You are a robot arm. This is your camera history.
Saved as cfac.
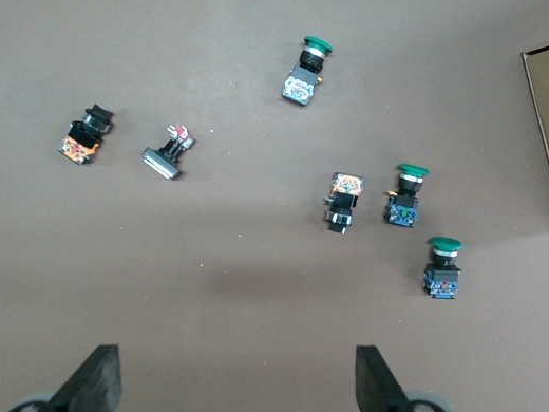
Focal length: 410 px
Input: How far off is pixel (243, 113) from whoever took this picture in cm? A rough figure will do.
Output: Pixel (243, 113) sits about 53cm away.
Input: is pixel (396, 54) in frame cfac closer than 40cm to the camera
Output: no
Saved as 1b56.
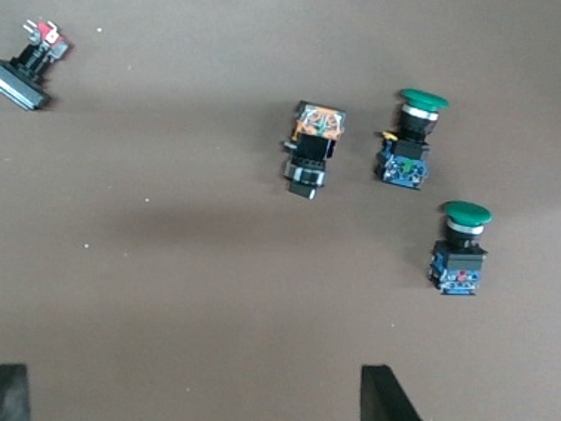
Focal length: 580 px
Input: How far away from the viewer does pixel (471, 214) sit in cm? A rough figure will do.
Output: I'd say 51cm.
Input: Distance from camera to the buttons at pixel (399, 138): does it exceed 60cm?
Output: no
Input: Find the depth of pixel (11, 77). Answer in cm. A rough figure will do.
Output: Somewhere near 41cm.
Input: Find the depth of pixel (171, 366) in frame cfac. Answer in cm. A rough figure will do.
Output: I'd say 58cm.
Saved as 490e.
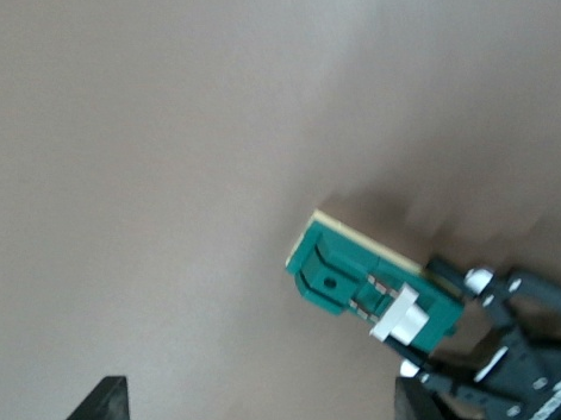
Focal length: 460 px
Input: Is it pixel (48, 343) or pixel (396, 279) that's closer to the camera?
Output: Pixel (396, 279) is in front.
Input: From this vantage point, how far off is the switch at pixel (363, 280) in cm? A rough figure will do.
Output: It's 30cm away.
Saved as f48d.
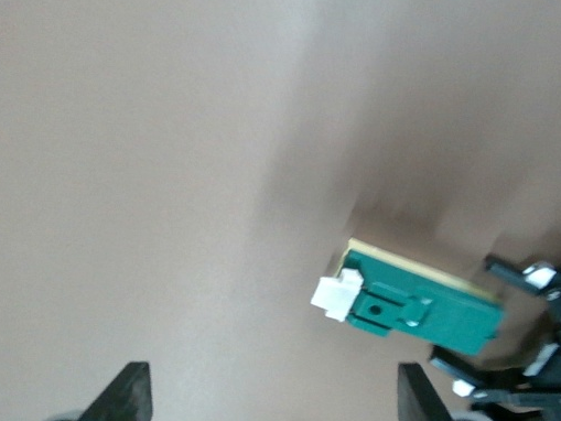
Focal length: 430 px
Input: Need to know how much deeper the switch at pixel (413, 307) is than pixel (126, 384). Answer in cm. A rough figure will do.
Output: Looks like 16cm.
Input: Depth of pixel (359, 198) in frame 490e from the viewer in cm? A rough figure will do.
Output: About 32cm from the camera.
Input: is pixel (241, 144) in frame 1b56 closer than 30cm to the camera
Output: no
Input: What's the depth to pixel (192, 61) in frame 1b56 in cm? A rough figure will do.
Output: It's roughly 45cm from the lens.
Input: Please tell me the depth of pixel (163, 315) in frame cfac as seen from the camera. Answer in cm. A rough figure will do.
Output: Roughly 57cm.
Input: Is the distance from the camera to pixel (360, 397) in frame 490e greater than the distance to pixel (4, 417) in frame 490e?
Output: no
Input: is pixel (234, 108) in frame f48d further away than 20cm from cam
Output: yes
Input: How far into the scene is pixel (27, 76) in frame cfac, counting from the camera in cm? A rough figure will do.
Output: Approximately 52cm.
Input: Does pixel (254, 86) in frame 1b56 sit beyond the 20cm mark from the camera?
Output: yes
